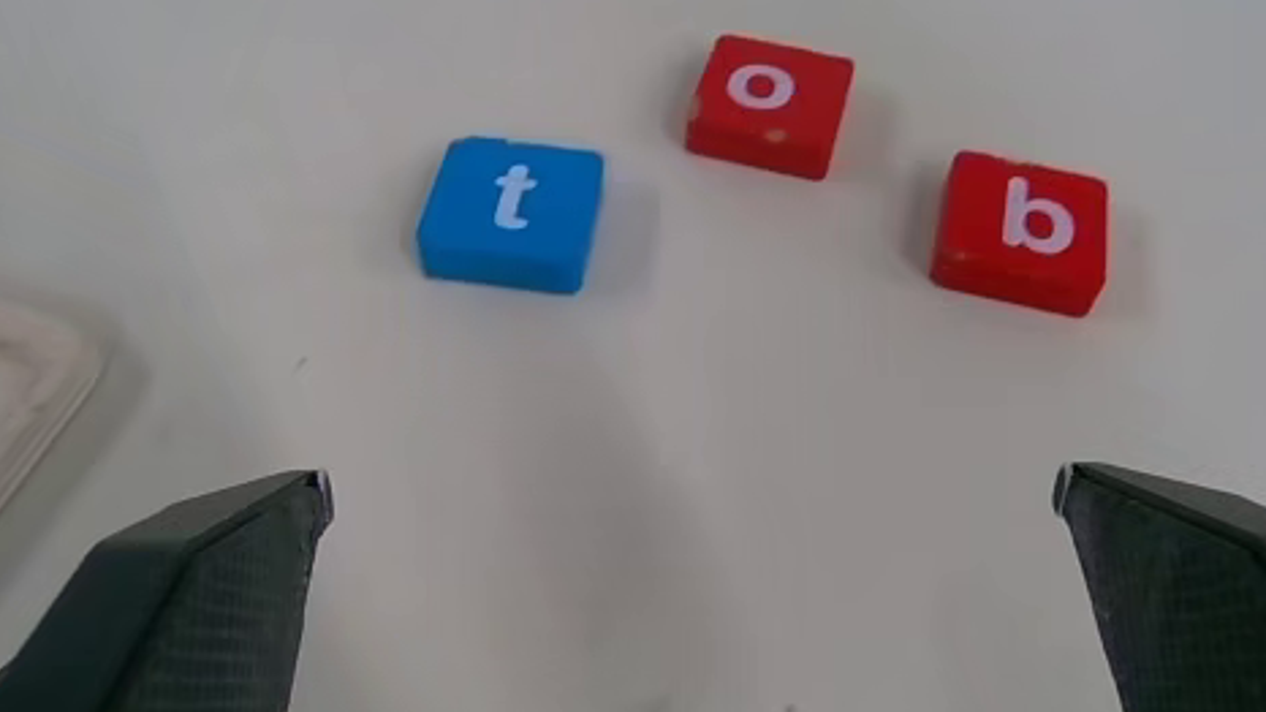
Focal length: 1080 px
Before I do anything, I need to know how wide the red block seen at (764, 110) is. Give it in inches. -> 1.2
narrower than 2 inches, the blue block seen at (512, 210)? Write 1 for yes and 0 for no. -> 1
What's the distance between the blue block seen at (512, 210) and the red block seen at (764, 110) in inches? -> 2.3
